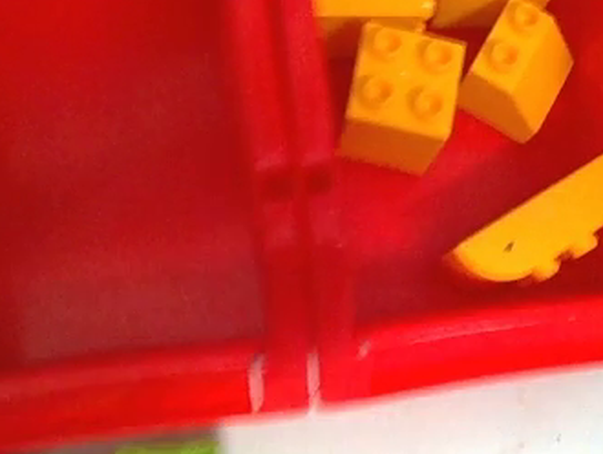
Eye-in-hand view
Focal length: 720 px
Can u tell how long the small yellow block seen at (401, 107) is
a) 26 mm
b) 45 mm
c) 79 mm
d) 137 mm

b

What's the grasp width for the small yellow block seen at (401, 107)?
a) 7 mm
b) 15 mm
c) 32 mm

c

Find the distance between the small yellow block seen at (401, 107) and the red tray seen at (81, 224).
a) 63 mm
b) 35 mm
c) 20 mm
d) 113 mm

d

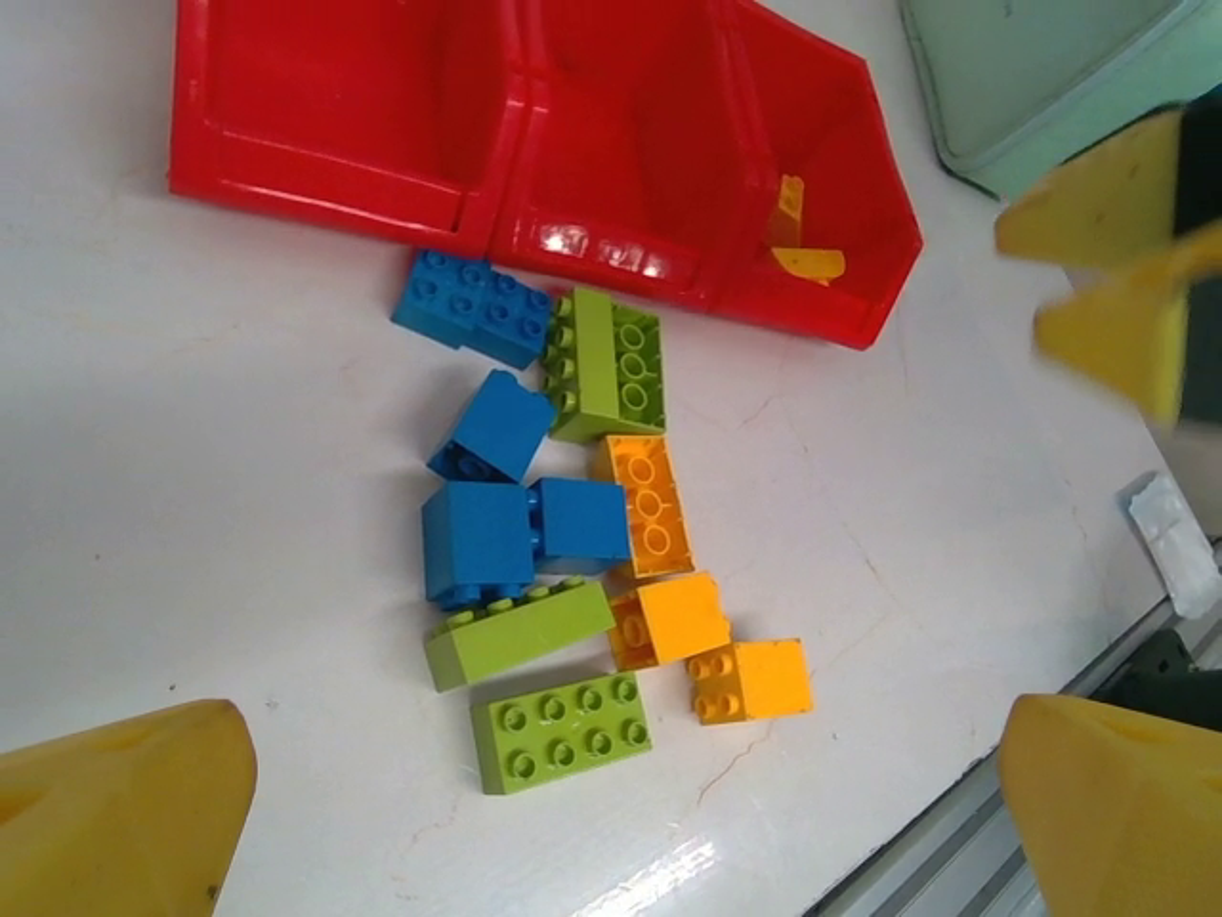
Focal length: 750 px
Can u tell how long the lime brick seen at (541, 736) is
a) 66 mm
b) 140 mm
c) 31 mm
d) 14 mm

a

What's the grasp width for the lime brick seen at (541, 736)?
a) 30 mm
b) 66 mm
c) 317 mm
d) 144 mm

a

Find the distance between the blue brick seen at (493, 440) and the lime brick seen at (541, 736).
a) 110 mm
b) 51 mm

a

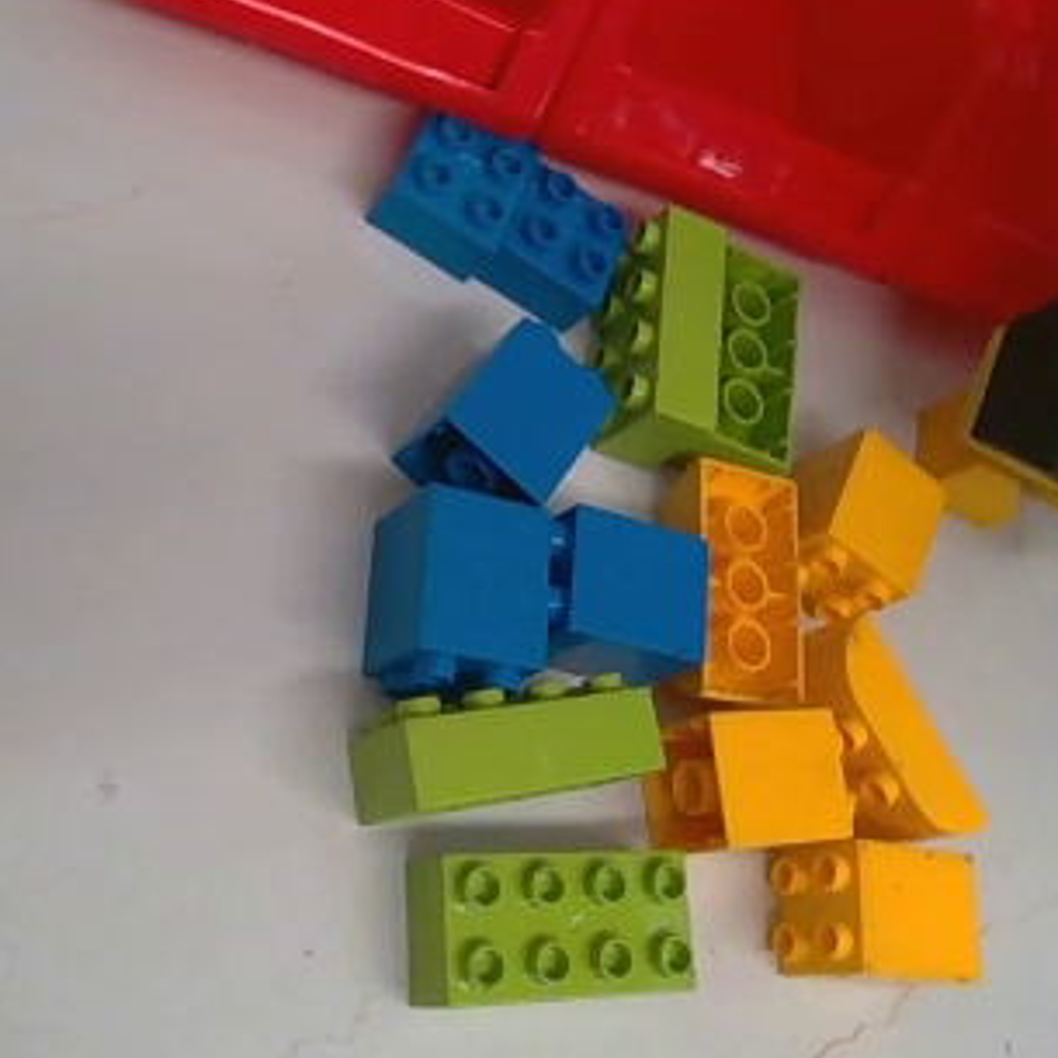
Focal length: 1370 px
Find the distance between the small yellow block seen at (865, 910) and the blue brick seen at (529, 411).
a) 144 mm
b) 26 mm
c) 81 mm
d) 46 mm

a

